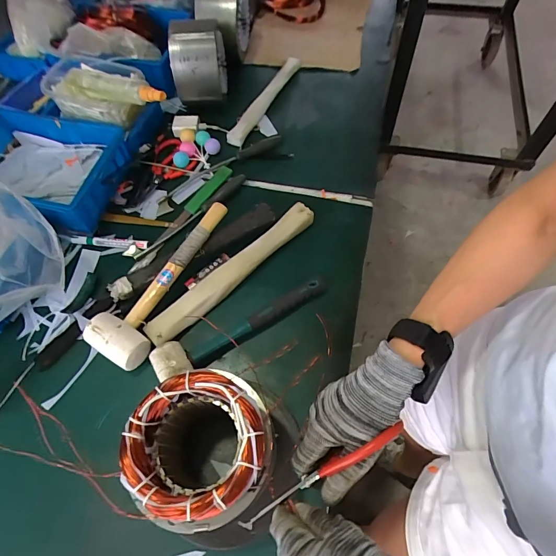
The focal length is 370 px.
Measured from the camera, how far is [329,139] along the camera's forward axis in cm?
77.2

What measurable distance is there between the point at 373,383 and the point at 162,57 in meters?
0.813

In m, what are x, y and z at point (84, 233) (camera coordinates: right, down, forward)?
(-0.344, -0.079, 0.655)

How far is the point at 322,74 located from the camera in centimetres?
81.6

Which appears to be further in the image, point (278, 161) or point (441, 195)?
point (441, 195)

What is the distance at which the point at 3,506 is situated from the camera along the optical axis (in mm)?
480

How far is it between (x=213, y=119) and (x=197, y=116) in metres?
0.040

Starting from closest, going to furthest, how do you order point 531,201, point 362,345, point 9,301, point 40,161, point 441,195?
point 531,201
point 9,301
point 40,161
point 362,345
point 441,195

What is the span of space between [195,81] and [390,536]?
892 millimetres

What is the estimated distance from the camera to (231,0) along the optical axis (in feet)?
2.433

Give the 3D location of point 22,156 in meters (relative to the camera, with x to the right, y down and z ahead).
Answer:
(-0.489, -0.233, 0.705)

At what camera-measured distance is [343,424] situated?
0.331m

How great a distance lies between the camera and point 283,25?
89.2 cm

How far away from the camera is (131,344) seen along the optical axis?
0.524 m

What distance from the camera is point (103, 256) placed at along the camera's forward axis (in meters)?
0.631

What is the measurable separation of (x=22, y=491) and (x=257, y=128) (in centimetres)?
71.4

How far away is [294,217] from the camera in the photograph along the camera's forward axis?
62.9cm

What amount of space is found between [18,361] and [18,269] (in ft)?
0.472

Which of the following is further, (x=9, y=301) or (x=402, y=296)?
(x=402, y=296)

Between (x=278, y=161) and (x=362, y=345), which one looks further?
(x=362, y=345)

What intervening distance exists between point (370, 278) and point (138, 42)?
104.2 centimetres

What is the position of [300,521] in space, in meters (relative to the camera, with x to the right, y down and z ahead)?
(0.019, 0.204, 0.309)

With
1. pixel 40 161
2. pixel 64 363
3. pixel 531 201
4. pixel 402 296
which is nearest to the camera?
pixel 531 201
